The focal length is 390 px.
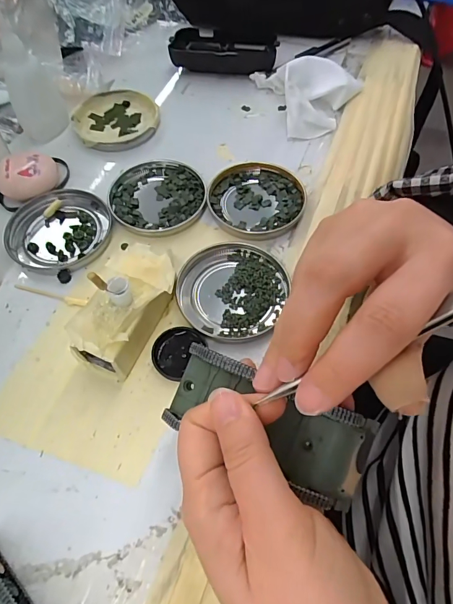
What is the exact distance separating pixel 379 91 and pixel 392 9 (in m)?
0.149

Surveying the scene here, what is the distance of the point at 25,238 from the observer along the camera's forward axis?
31.1 centimetres

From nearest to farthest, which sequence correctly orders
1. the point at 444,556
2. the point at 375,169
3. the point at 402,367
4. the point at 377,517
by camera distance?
the point at 402,367
the point at 444,556
the point at 377,517
the point at 375,169

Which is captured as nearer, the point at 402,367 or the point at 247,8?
the point at 402,367

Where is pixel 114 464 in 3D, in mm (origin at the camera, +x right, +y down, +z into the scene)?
(-64, 94, 227)

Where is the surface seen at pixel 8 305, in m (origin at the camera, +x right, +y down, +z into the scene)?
(-0.155, 0.002, 0.280)

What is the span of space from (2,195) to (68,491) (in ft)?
0.785

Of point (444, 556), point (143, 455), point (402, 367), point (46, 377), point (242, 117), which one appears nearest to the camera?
point (402, 367)

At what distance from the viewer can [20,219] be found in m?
0.318

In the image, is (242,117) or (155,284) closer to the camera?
(155,284)

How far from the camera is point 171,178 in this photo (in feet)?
1.121

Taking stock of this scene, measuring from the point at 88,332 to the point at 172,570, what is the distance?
0.441 ft

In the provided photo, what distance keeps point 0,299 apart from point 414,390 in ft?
0.897

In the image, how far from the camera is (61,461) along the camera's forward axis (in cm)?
22.8

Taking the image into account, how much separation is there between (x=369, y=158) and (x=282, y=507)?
1.015 ft

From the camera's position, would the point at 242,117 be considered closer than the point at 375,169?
No

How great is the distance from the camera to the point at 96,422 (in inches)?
9.39

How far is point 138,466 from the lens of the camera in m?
0.227

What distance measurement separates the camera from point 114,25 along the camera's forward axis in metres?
0.445

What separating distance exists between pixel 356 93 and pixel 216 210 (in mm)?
202

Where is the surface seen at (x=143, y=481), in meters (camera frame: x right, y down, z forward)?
(-0.047, 0.102, 0.224)

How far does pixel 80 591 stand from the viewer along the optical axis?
0.648ft

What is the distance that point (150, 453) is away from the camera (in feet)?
0.758
